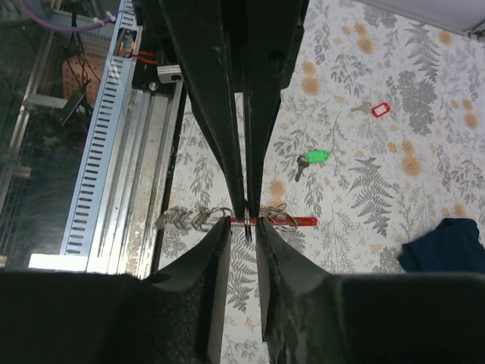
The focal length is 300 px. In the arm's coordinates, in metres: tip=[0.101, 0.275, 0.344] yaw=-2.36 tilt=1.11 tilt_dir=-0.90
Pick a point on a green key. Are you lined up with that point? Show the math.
Green key: at (319, 155)
Where the gripper would land if lowered straight down: (197, 244)
Error right in the picture: about 0.219 m
Error up in the picture: about 0.163 m
Picture right, in the arm's axes = (cos(yaw), sin(yaw)) = (cos(-2.36), sin(-2.36)) = (-0.710, -0.704)
Picture up, in the arm's axes = (-sin(yaw), cos(yaw)) = (0.704, -0.710)
Move = error right * picture right + error up * picture up = 0.219 * (-0.710, -0.704) + 0.163 * (0.704, -0.710) = (-0.041, -0.270) m
Goal = tip + move = (0.101, 0.275) + (-0.041, -0.270) = (0.060, 0.005) m
Length of the move = sqrt((-0.041)^2 + (-0.270)^2) = 0.273 m
Lined up (within 0.02 m)? 0.273 >= 0.02, so no
